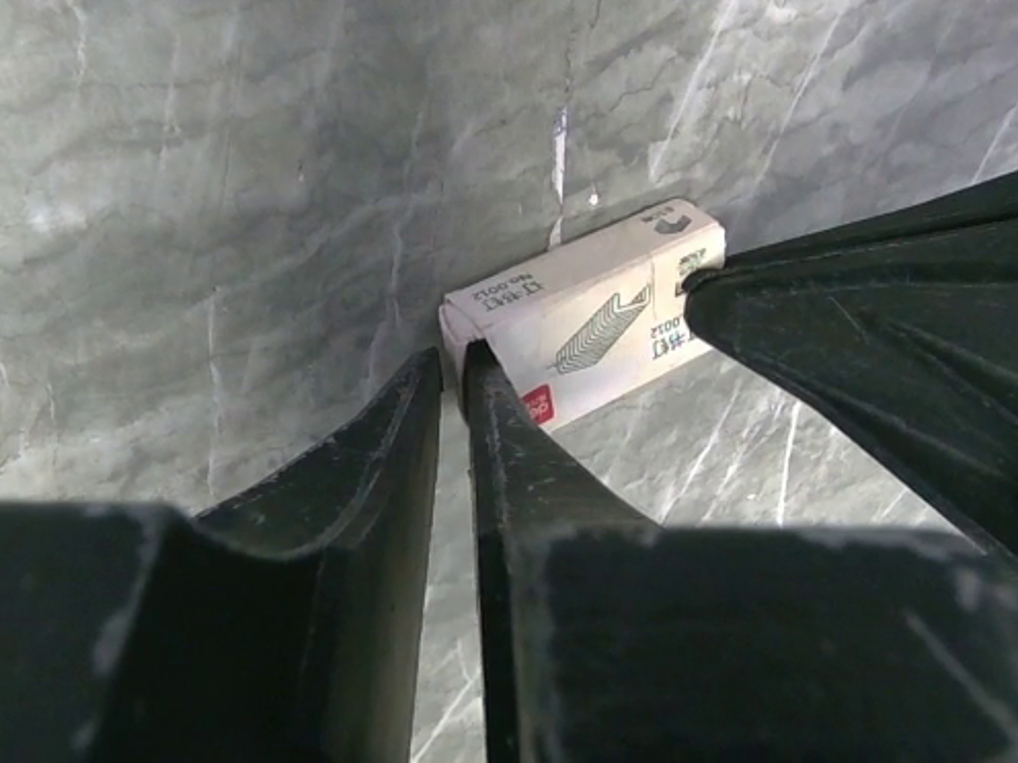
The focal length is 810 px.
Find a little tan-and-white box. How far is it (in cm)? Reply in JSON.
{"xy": [590, 316], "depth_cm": 15.0}
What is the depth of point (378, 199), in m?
0.14
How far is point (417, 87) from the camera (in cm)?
13.3
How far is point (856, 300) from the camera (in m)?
0.14
